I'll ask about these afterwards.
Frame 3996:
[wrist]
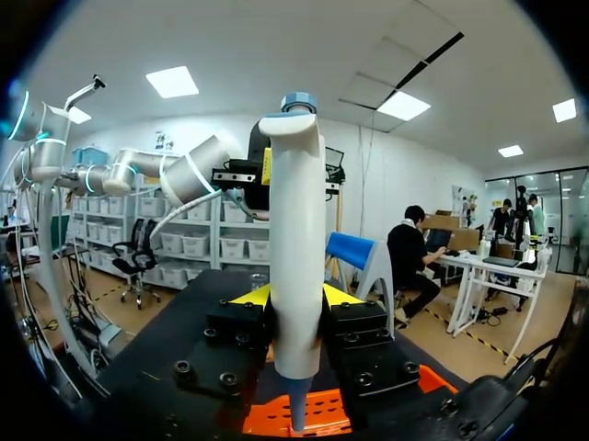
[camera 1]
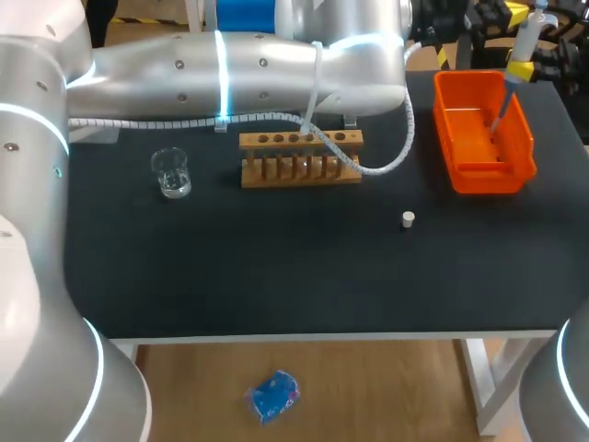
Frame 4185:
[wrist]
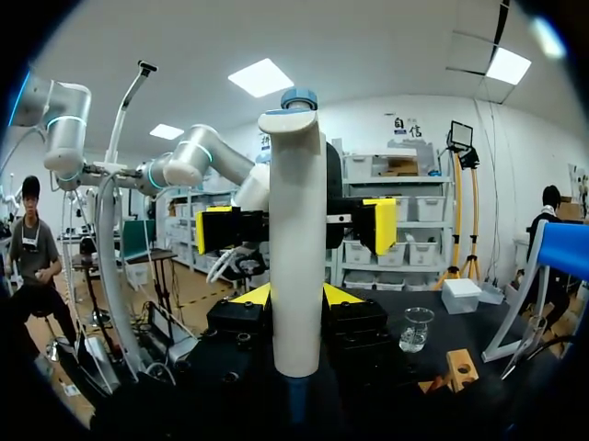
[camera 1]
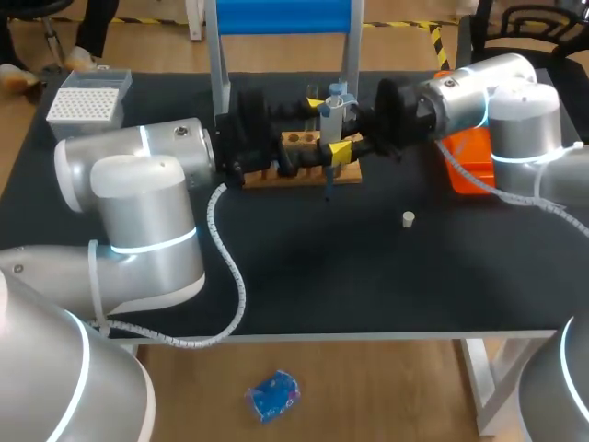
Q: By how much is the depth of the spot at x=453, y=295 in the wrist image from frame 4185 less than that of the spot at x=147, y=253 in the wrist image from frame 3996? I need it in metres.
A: 1.19
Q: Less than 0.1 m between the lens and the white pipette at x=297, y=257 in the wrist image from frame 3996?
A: Yes.
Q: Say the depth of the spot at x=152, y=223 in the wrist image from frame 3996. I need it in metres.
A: 1.71
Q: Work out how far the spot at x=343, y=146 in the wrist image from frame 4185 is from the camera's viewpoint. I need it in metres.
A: 2.35
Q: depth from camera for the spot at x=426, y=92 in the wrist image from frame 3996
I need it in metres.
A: 1.65
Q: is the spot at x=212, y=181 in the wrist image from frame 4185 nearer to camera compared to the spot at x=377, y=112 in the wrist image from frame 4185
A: No.
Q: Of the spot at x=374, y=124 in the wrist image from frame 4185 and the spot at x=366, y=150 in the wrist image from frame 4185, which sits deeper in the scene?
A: spot at x=374, y=124 in the wrist image from frame 4185
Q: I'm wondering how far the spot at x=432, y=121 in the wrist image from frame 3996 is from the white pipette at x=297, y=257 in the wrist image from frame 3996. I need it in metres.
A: 3.40
